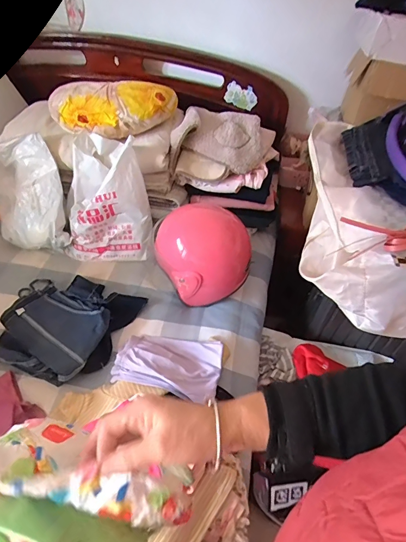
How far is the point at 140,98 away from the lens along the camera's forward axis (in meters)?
1.03

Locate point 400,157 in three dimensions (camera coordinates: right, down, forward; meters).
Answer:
(0.432, -0.247, 0.793)

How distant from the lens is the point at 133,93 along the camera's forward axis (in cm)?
103.1

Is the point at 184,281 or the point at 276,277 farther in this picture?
the point at 276,277

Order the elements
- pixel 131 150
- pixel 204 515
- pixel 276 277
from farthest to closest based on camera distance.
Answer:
pixel 276 277 → pixel 131 150 → pixel 204 515

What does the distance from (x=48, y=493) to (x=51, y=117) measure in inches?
41.19

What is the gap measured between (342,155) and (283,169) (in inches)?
13.79

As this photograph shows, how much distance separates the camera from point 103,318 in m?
0.90

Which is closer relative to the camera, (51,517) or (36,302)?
(51,517)

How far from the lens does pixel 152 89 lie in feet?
3.49

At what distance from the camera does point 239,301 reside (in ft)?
3.36

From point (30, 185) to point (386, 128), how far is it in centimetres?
95.9

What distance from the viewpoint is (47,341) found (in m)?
0.85

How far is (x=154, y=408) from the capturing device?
33.3 centimetres

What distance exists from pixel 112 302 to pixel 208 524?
52.7 cm

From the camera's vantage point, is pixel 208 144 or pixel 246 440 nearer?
pixel 246 440

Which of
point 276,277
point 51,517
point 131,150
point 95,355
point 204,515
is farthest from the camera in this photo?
point 276,277

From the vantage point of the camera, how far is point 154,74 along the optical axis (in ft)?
4.19

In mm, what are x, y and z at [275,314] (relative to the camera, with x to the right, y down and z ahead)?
(276, 166, 1387)

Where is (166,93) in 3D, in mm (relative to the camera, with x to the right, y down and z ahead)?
(-109, -527, 1078)

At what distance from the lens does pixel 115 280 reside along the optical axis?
1057 millimetres

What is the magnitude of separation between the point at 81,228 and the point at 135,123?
1.092 ft

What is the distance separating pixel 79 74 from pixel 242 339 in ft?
3.56
